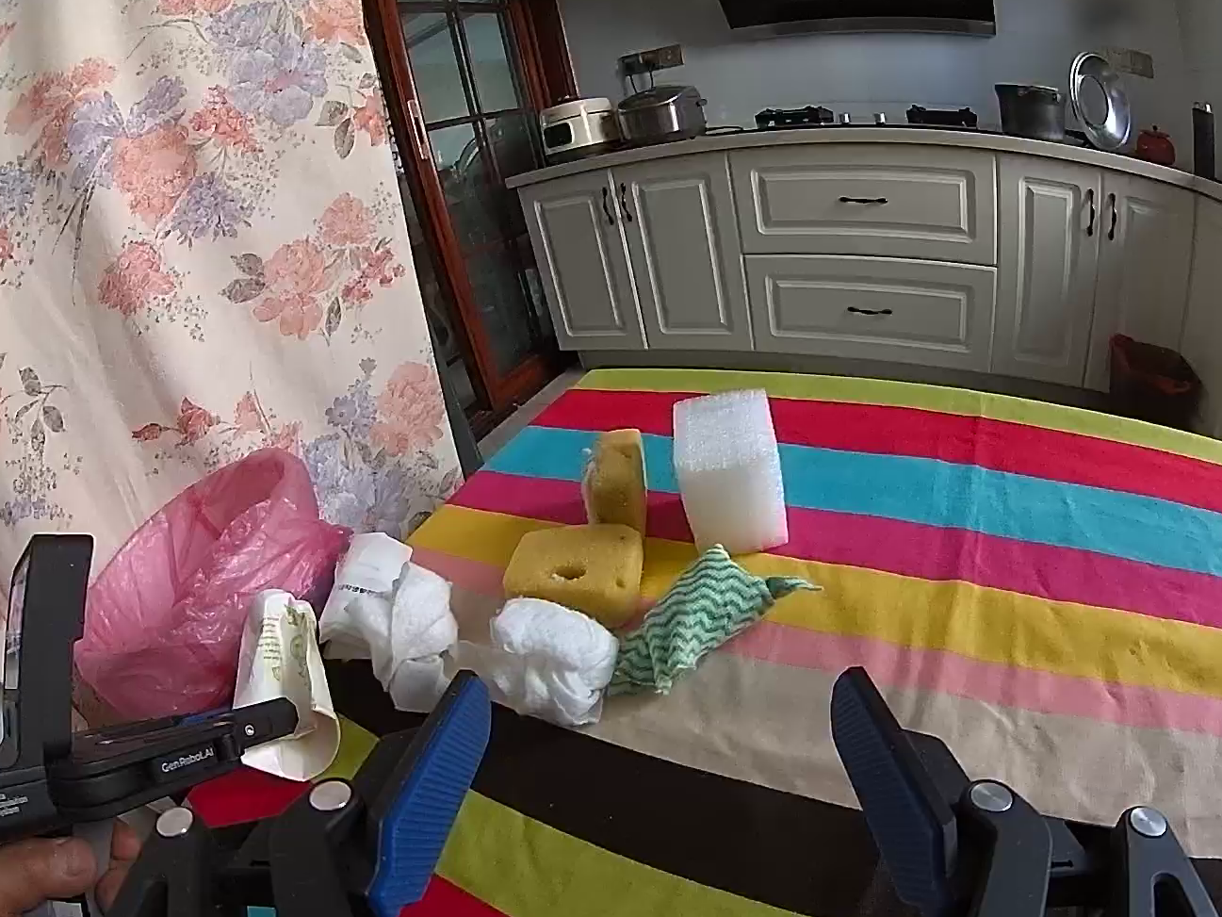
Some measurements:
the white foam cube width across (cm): 5
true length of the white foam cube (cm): 9
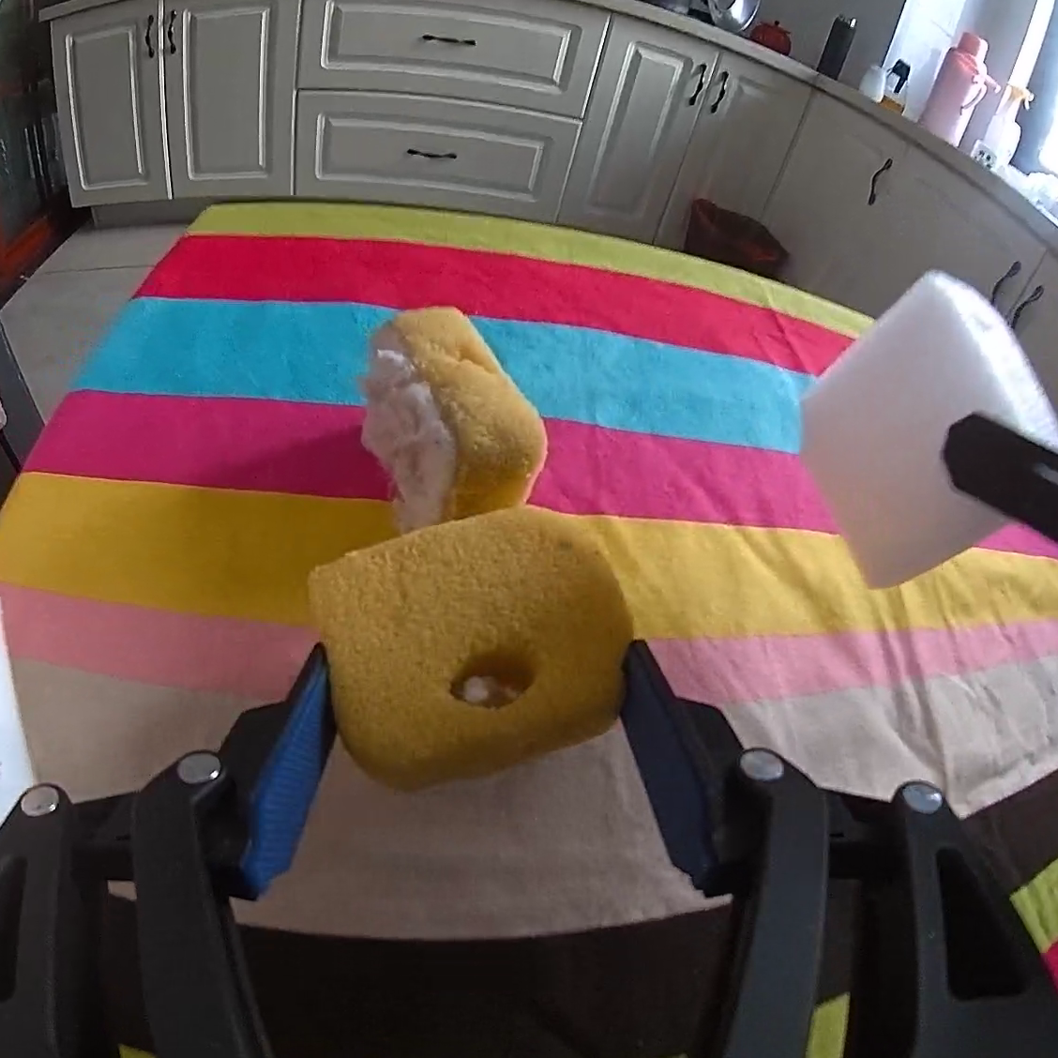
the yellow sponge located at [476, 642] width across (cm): 6
